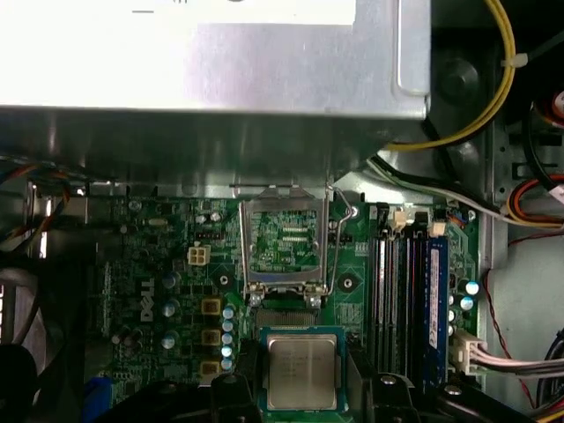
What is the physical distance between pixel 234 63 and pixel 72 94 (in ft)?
0.113

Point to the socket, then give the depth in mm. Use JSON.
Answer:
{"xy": [287, 318], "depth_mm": 208}

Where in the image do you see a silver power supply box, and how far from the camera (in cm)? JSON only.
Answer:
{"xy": [203, 71], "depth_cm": 7.2}

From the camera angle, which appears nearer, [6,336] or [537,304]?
[6,336]

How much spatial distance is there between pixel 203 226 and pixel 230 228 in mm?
17

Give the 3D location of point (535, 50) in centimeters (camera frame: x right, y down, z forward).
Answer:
(14.2, -9.3, 19.4)

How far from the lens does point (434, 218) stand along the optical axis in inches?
8.37

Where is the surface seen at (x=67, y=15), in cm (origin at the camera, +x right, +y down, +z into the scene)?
(-4.5, -4.2, 7.1)

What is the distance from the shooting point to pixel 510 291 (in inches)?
8.85

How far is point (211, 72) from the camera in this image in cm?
7.2

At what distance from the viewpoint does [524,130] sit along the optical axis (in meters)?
0.159

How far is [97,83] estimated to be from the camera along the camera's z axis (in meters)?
0.072

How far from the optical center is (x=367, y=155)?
4.40 inches

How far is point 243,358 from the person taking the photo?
13.6cm

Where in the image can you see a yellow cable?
(506,86)

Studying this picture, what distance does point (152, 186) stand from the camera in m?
0.218

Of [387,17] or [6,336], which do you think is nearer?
[387,17]

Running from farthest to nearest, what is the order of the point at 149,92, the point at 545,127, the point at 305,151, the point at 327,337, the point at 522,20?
the point at 545,127
the point at 522,20
the point at 327,337
the point at 305,151
the point at 149,92

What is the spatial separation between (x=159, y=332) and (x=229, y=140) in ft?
0.516

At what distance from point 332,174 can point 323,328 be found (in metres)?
0.069
